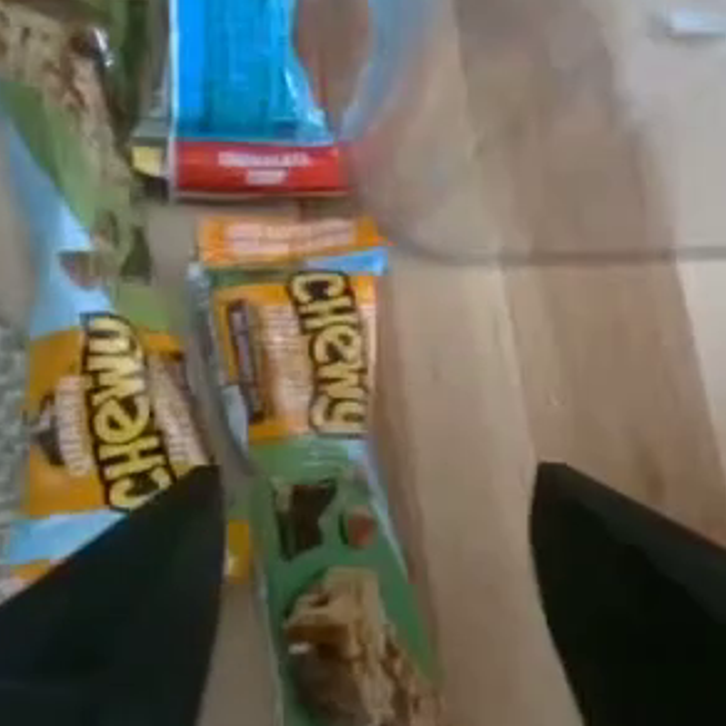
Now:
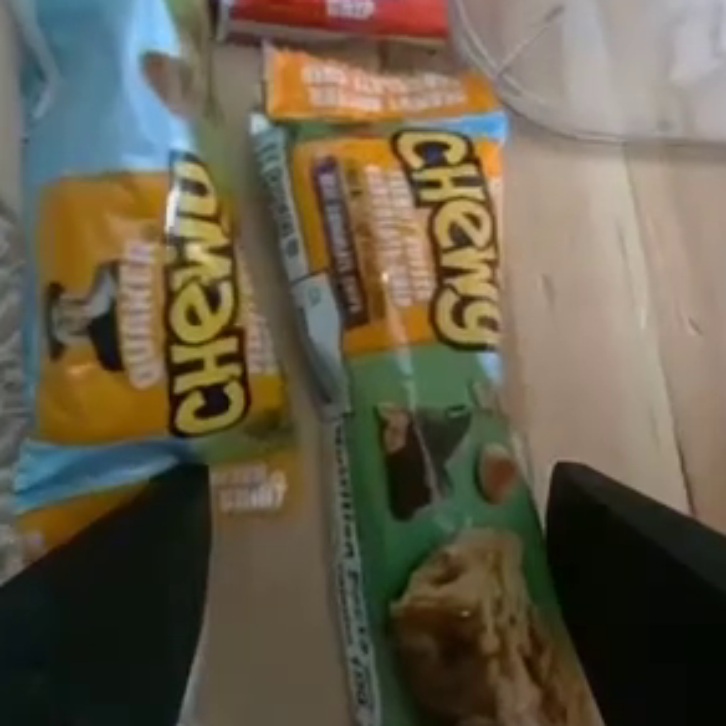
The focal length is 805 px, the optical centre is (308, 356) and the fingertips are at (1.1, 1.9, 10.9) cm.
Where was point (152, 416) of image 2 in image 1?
[91, 496]
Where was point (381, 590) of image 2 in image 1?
[277, 611]
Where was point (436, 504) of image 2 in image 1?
[312, 549]
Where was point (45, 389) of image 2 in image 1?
[26, 477]
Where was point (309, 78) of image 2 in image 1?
[232, 234]
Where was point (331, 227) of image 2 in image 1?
[240, 351]
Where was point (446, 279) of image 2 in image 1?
[321, 387]
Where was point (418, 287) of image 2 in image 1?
[300, 393]
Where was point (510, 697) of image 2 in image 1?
[370, 689]
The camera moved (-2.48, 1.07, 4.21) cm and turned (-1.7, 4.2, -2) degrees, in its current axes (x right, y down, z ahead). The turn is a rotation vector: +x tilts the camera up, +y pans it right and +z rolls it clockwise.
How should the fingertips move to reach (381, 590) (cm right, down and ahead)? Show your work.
Same point in image 1: (277, 611)
Lens distortion: small
With the camera's turn undone = (277, 611) rotated by (1.7, -4.2, 2) degrees = (210, 584)
Shift in x = 210 - 381 = -171 px
Pixels from centre = 210 - 308 = -98 px
Depth = (focal length * move right - pixels from centre * move ahead) / shift = (805 * (-2.48) - (-98) * 4.21) / (-171) = (-1996.4 - (-412.58)) / (-171) = -1583.82 / (-171) = 9.3 cm
Right of the camera = (x - centre x) * depth / focal length = (381 - 308) * 9.3 / 805 = 0.8 cm
Down from the camera = (y - centre y) * depth / focal length = (590 - 356) * 9.3 / 805 = 2.7 cm
Offset = (right, down, depth) - fingertips = (0.8, 2.7, 9.3) - (1.1, 1.9, 10.9) = (-0.3, 0.8, -1.6) cm
If I closed now, would that point be between the fingertips? yes
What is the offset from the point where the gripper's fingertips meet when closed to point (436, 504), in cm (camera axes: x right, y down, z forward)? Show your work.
Same point in image 1: (312, 549)
Lens distortion: small
With the camera's turn undone = (312, 549) rotated by (1.7, -4.2, 2) degrees = (247, 523)
Shift in x = 247 - 436 = -189 px
Pixels from centre = 247 - 308 = -61 px
Depth = (focal length * move right - pixels from centre * move ahead) / shift = (805 * (-2.48) - (-61) * 4.21) / (-189) = (-1996.4 - (-256.81)) / (-189) = -1739.59 / (-189) = 9.2 cm
Right of the camera = (x - centre x) * depth / focal length = (436 - 308) * 9.2 / 805 = 1.5 cm
Down from the camera = (y - centre y) * depth / focal length = (504 - 356) * 9.2 / 805 = 1.7 cm
Offset = (right, down, depth) - fingertips = (1.5, 1.7, 9.2) - (1.1, 1.9, 10.9) = (0.4, -0.2, -1.7) cm
If I closed now, would that point be between the fingertips? yes
